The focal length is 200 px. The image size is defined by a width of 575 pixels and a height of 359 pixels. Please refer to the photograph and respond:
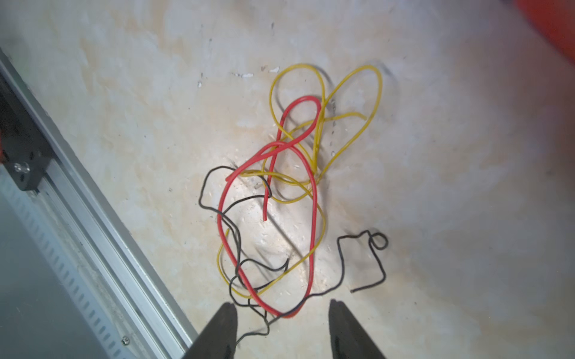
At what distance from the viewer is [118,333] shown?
0.793 feet

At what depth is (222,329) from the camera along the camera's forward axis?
74mm

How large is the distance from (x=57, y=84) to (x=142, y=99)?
0.121 metres

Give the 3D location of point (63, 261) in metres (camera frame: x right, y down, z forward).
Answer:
(-0.278, 0.083, 0.254)

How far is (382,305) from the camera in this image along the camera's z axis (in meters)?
0.146

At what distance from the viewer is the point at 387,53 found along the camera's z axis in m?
0.124

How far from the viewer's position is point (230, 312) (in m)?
0.084

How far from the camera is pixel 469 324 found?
13.1 cm

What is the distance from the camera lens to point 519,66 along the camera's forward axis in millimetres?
107

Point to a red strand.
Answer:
(314, 217)

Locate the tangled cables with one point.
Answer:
[279,193]

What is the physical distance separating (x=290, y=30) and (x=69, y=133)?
26.3 centimetres

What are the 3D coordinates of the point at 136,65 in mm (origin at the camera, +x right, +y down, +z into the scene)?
(-134, -107, 184)

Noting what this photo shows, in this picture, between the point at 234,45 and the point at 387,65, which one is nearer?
the point at 387,65

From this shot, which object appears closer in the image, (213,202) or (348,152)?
(348,152)

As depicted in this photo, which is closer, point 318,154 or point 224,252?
point 318,154

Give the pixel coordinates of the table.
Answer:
(435, 155)

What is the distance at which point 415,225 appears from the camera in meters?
0.133

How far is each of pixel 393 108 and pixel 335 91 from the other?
0.124 ft

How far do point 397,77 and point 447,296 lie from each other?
136 millimetres
